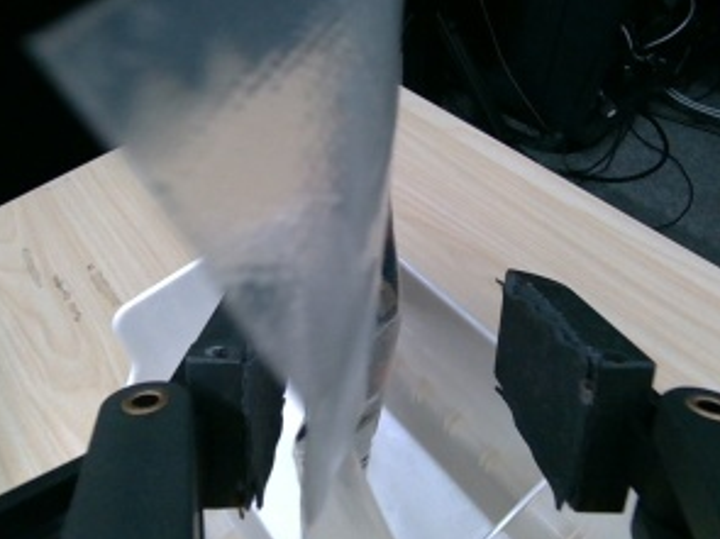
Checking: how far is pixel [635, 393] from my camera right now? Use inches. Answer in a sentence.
Along the camera's viewing axis, pixel [635, 393] is 2.8 in out.
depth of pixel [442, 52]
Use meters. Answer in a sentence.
Along the camera's viewing axis, pixel [442, 52] is 1.382 m out.
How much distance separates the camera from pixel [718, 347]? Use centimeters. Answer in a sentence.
The distance from the camera to pixel [718, 347] is 31.0 cm.
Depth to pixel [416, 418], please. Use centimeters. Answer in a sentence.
The camera sees pixel [416, 418] at a depth of 28.8 cm.
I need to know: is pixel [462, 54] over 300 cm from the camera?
no
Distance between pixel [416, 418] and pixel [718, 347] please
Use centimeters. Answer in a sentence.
The direct distance between pixel [416, 418] and pixel [718, 347] works out to 18.1 cm.
